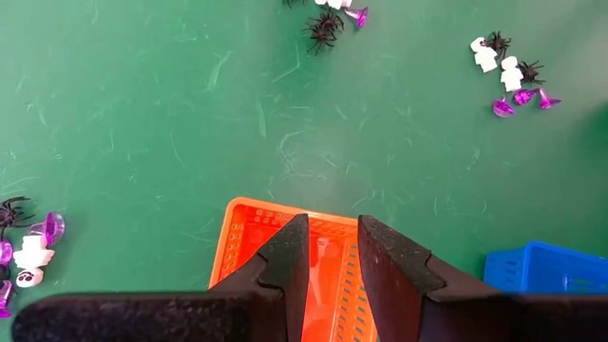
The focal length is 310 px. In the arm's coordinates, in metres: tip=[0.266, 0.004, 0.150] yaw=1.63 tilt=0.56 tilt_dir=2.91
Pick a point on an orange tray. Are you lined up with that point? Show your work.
Orange tray: at (338, 321)
Going straight down, the gripper lands at: (287, 231)
Error right in the picture ≈ 0.042 m
Error up in the picture ≈ -0.074 m
Picture right, in the arm's axes = (cos(yaw), sin(yaw)) = (cos(1.63), sin(1.63)) = (-0.059, 0.998)
Picture up, in the arm's axes = (-sin(yaw), cos(yaw)) = (-0.998, -0.059)
Move = error right × picture right + error up × picture up = 0.042 × (-0.059, 0.998) + (-0.074) × (-0.998, -0.059) = (0.071, 0.046) m
New position = tip + move = (0.266, 0.004) + (0.071, 0.046) = (0.337, 0.050) m
Length of the move = √(0.071² + 0.046²) = 0.085 m
Lined up (within 0.02 m)? 0.085 ≥ 0.02, so no
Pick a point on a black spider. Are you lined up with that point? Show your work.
Black spider: at (528, 69)
Going straight down, the gripper lands at: (287, 231)
Error right in the picture ≈ 0.256 m
Error up in the picture ≈ 0.167 m
Picture right, in the arm's axes = (cos(yaw), sin(yaw)) = (cos(1.63), sin(1.63)) = (-0.059, 0.998)
Picture up, in the arm's axes = (-sin(yaw), cos(yaw)) = (-0.998, -0.059)
Move = error right × picture right + error up × picture up = 0.256 × (-0.059, 0.998) + 0.167 × (-0.998, -0.059) = (-0.182, 0.246) m
New position = tip + move = (0.266, 0.004) + (-0.182, 0.246) = (0.084, 0.250) m
Length of the move = √((-0.182)² + 0.246²) = 0.306 m
Lined up (within 0.02 m)? 0.306 ≥ 0.02, so no
